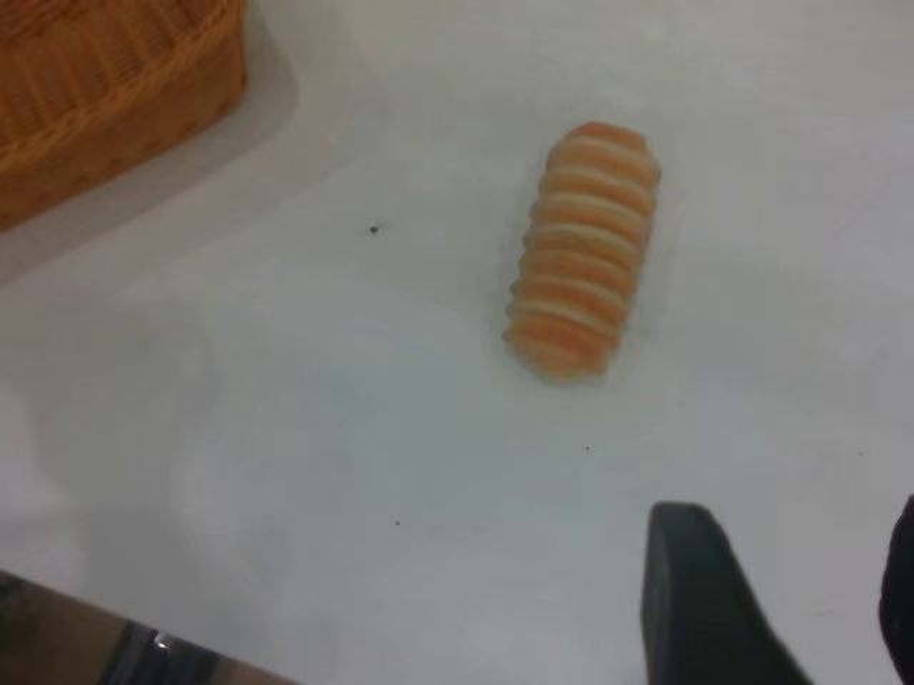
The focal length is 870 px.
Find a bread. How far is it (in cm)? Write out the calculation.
Location: (586, 241)
Edge pixels: (549, 377), (616, 127)
Size in pixels = sqrt((616 - 549)^2 + (377 - 127)^2) = 259 px
True size ≈ 14.4 cm
Depth = focal length * true size / size in pixels = 870 * 14.4 / 259 = 48.4 cm
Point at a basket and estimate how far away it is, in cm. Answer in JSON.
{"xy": [72, 124], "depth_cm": 47.3}
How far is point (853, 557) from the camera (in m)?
0.410
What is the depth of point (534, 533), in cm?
43.2
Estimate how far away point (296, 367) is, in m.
0.483
